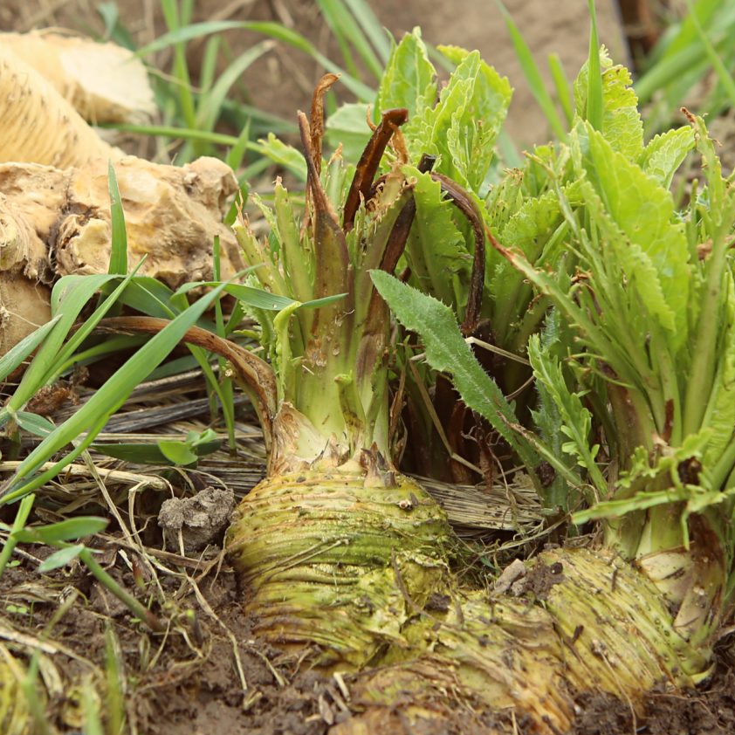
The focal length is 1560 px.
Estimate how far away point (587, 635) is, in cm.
33.1
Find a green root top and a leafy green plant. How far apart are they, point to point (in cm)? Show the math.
Green root top: pixel (340, 559), depth ≈ 34.3 cm
Leafy green plant: pixel (719, 333), depth ≈ 32.9 cm
Offset in the image plane ≈ 9.5 cm
Depth offset = 34.3 - 32.9 = 1.4 cm
Distance = √(offset in the image plane² + depth offset²) = √(9.5² + 1.4²) = 9.6 cm
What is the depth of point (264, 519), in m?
0.351
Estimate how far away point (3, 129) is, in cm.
43.4
